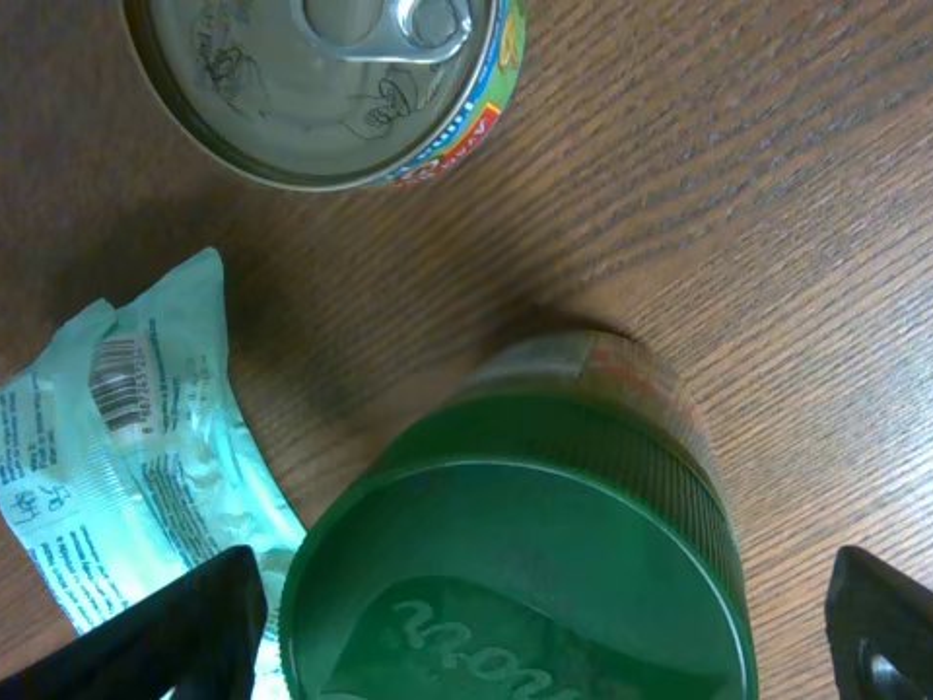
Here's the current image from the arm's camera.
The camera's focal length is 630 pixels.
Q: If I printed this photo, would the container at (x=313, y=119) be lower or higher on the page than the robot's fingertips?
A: Higher.
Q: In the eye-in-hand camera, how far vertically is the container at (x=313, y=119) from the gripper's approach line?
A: Up: 61 mm.
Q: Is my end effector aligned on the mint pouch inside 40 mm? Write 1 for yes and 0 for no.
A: 0
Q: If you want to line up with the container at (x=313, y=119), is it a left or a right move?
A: Left.
